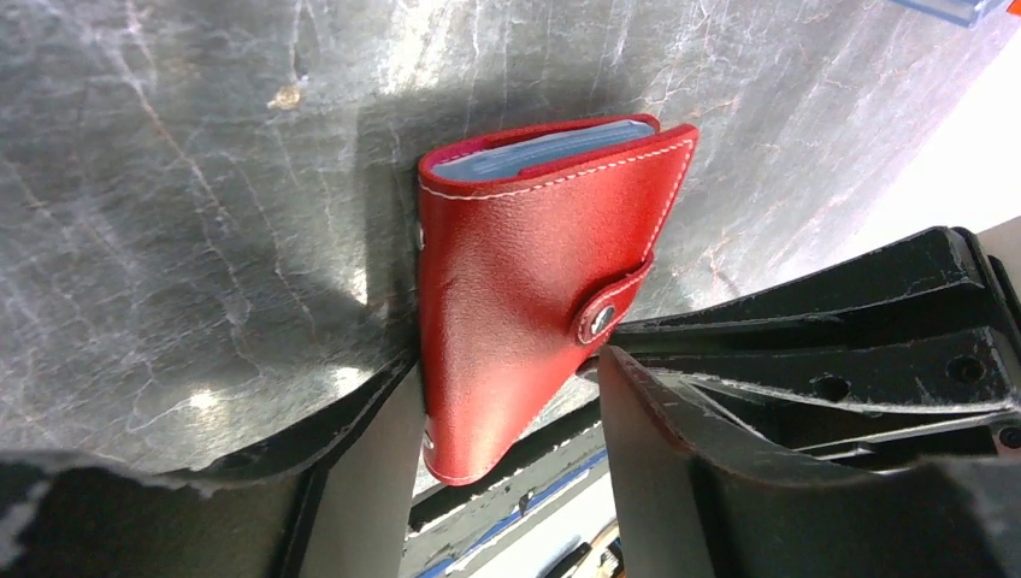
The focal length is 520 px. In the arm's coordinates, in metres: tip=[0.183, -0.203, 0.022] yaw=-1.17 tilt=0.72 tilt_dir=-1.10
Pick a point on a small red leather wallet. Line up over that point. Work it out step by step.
Small red leather wallet: at (547, 198)
Going straight down, the gripper lands at: (511, 355)
Offset right in the image ~ 0.007 m
Offset up in the image ~ 0.055 m
Image right, in the arm's axes = (cos(yaw), sin(yaw)) = (cos(-1.17), sin(-1.17)) = (0.390, -0.921)
Image up, in the arm's axes = (-sin(yaw), cos(yaw)) = (0.921, 0.390)
Move = offset right * image right + offset up * image up = 0.007 * (0.390, -0.921) + 0.055 * (0.921, 0.390) = (0.053, 0.015) m
Target = tip + move = (0.183, -0.203) + (0.053, 0.015) = (0.236, -0.188) m
Distance to move = sqrt(0.053**2 + 0.015**2) = 0.055 m
Lined up before moving (within 0.02 m)? 0.055 >= 0.02, so no
